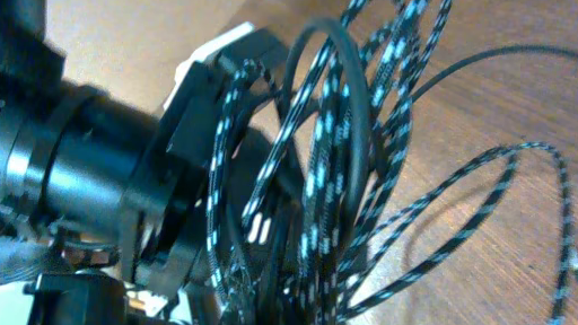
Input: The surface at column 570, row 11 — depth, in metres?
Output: Depth: 0.298m.
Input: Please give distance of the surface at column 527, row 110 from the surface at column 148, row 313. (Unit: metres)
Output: Roughly 0.402m.
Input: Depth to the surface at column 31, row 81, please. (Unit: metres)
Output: About 0.122m.
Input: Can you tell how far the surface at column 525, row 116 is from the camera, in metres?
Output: It's roughly 0.280m from the lens.
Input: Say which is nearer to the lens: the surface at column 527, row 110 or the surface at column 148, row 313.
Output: The surface at column 527, row 110 is nearer.
